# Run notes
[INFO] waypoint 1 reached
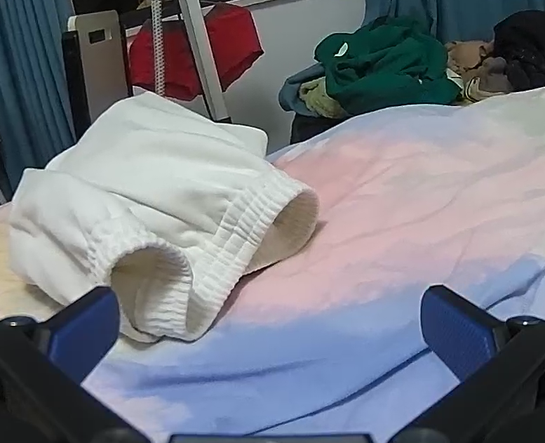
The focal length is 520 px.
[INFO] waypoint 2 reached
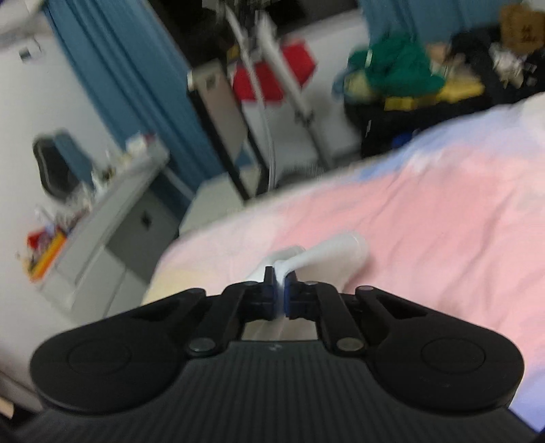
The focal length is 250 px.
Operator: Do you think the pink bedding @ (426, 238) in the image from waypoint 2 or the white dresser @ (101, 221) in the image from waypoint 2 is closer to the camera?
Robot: The pink bedding is closer to the camera.
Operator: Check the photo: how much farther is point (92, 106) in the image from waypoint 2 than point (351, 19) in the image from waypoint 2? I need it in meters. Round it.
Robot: 0.4 metres.
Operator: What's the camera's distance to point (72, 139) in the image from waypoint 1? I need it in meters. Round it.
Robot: I'd say 1.9 metres.
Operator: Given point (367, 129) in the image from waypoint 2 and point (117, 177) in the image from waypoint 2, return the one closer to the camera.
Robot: It looks like point (367, 129) in the image from waypoint 2 is nearer.
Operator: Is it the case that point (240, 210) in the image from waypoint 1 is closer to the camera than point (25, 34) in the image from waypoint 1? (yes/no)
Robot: Yes.
